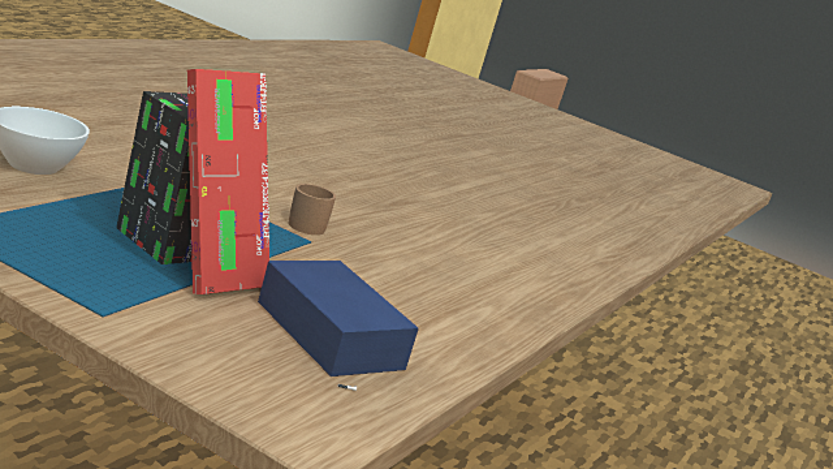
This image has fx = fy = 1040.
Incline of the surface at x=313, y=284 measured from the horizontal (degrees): 0°
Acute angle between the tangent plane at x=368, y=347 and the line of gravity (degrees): 0°
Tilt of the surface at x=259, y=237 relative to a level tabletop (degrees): 67°
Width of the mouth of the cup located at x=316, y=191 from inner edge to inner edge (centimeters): 4.4 centimeters
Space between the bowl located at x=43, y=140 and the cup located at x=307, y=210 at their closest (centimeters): 24.8 centimeters
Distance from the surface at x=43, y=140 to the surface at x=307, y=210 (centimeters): 30.8 centimeters
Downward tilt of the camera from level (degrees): 19°
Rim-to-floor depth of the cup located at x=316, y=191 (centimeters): 4.5 centimeters
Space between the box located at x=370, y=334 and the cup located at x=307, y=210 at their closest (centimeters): 17.9 centimeters
